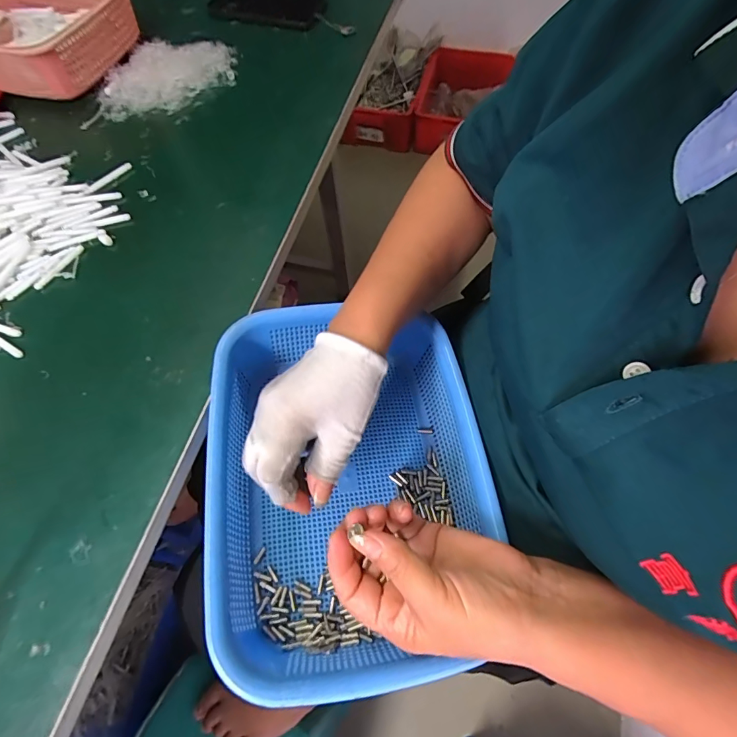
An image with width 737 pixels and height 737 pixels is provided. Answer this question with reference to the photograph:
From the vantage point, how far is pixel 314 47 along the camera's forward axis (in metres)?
0.56

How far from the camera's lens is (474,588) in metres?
0.24

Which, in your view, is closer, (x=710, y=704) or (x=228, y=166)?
(x=710, y=704)

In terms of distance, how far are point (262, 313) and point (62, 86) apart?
1.349 feet

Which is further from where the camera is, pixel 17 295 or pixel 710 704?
pixel 17 295

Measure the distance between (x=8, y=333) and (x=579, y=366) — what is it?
466 mm

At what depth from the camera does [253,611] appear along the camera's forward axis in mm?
323

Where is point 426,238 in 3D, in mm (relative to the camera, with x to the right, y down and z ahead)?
(46, -102, 329)

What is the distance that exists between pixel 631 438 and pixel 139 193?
0.50 metres

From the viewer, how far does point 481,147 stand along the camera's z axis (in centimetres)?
31.8

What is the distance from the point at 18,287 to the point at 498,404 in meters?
0.46

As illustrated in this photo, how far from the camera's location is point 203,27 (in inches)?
23.32

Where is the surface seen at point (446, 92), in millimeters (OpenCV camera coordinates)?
(279, -992, 1512)

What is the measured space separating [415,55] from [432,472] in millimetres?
1607

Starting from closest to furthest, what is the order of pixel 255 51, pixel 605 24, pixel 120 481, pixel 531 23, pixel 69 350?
pixel 605 24 < pixel 120 481 < pixel 69 350 < pixel 255 51 < pixel 531 23

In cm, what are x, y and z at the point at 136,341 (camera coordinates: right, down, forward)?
(-20.8, -2.4, 37.8)

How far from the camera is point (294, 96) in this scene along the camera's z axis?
1.696 feet

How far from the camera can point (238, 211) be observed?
1.460 ft

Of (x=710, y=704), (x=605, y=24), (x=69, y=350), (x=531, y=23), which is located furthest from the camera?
(x=531, y=23)

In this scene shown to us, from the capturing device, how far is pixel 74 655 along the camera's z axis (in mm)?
277

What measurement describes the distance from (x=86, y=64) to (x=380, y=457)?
0.58 metres

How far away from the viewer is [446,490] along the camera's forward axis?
1.243 ft

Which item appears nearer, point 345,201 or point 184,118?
point 184,118
